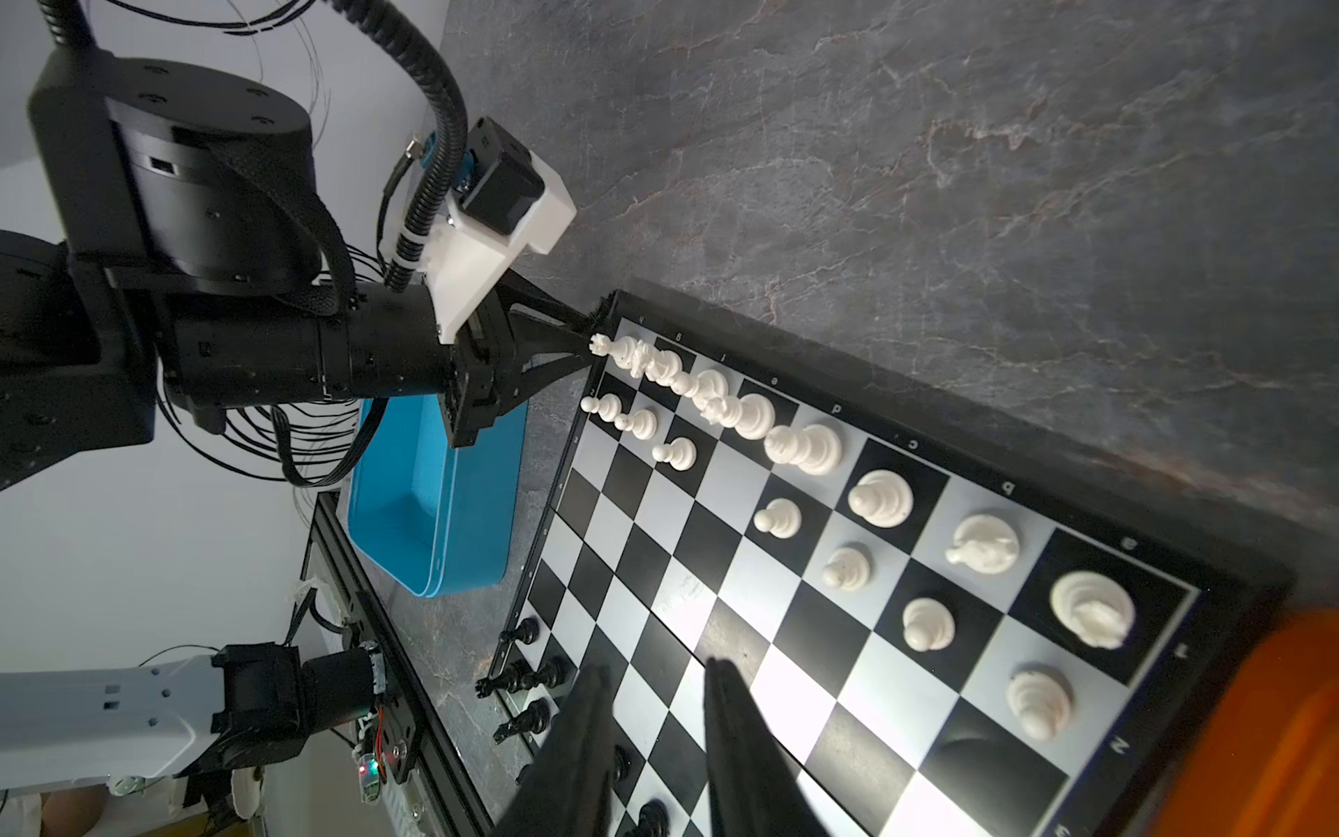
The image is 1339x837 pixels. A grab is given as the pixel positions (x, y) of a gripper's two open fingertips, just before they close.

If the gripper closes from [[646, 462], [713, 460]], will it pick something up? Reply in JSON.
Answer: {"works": true}

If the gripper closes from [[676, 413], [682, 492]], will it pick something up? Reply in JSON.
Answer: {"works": true}

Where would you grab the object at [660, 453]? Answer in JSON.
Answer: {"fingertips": [[677, 403], [683, 503]]}

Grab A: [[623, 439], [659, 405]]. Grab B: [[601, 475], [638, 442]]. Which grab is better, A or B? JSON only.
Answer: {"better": "A", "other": "finger_hits_object"}

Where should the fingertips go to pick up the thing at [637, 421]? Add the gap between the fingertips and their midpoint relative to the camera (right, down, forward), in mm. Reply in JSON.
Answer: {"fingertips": [[623, 438], [657, 403]], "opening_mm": 30, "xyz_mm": [-8, 3, 262]}

